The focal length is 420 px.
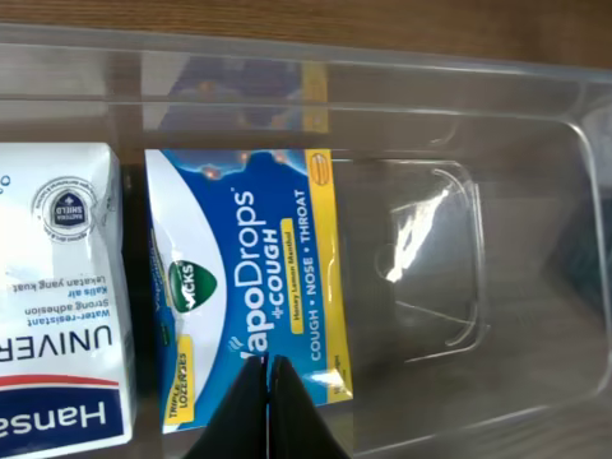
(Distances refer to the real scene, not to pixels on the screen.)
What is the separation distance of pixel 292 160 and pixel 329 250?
0.04 m

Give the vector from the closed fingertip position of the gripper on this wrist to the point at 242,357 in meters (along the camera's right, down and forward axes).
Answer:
(-0.016, 0.016, 0.064)

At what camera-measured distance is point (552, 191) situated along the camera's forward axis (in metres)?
0.28

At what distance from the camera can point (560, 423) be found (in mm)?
265

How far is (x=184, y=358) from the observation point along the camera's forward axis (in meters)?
0.15

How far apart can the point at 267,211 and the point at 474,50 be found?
187 mm

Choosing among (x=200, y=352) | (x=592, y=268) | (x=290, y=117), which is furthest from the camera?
(x=592, y=268)

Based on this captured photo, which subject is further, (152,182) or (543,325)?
(543,325)

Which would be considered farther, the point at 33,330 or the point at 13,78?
the point at 13,78

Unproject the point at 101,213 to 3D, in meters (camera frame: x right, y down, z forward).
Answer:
(-0.071, -0.006, 0.139)

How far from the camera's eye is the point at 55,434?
127 millimetres

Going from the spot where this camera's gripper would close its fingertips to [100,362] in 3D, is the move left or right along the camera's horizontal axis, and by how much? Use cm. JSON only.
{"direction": "left", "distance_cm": 6.1}

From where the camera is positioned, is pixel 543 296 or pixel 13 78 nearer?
pixel 13 78

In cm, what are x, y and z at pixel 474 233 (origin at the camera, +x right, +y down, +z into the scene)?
(9.9, 0.3, 25.3)

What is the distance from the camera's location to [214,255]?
158 millimetres

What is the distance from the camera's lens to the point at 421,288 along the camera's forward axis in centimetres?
23.6

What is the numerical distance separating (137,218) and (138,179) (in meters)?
0.02

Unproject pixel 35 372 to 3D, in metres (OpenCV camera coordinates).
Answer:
(-0.087, 0.046, 0.125)

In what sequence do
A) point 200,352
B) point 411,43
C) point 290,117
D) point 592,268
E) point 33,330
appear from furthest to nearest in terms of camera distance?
point 592,268 → point 411,43 → point 290,117 → point 200,352 → point 33,330

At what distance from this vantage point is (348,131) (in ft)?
0.75

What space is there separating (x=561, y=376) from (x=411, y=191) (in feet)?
0.50

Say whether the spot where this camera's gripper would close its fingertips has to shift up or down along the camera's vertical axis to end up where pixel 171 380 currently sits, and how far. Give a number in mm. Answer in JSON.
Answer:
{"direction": "down", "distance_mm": 22}

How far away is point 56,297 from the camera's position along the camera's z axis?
5.11 inches

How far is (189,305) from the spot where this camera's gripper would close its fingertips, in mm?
68

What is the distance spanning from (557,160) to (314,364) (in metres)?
0.22

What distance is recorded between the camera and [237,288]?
16.0 centimetres

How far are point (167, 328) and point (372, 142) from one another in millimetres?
147
